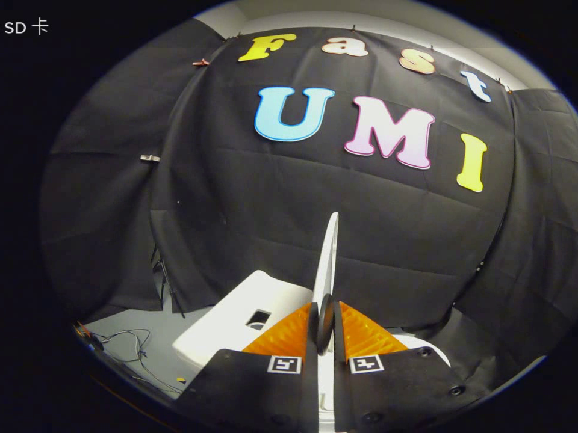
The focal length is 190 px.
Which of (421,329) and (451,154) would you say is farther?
(421,329)

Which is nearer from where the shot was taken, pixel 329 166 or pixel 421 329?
pixel 329 166

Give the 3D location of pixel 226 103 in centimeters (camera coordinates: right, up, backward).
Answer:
(-35.8, 65.4, -79.3)

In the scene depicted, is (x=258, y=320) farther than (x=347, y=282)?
No

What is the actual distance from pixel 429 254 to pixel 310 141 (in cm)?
78.6

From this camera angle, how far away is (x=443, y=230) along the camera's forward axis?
65.5 centimetres

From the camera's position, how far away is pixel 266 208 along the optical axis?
33.51 inches

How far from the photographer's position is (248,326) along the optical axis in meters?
0.32

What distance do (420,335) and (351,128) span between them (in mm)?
1655

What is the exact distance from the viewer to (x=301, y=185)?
0.79 meters

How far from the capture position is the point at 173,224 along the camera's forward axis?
0.97 meters

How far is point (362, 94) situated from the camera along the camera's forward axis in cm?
65.1

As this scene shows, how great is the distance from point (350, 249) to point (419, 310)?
63.3 centimetres

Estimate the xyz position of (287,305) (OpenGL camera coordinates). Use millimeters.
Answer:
(-13, -242, -419)

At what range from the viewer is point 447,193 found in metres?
0.62

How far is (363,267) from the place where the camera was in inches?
31.39

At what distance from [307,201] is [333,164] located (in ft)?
0.67

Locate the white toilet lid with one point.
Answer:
[328,264]
